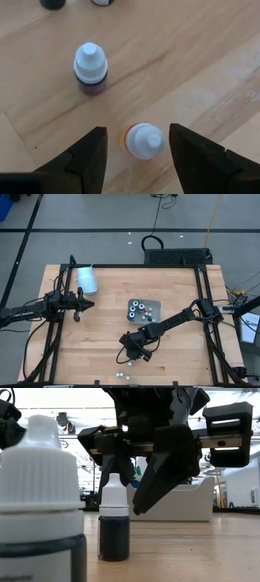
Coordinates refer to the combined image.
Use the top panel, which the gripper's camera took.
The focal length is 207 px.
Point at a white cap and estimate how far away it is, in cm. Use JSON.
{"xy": [142, 141], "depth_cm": 8.9}
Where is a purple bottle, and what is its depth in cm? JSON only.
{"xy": [90, 68], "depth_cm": 10.0}
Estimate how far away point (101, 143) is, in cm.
8.3
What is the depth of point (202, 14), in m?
0.159
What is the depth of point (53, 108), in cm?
13.0
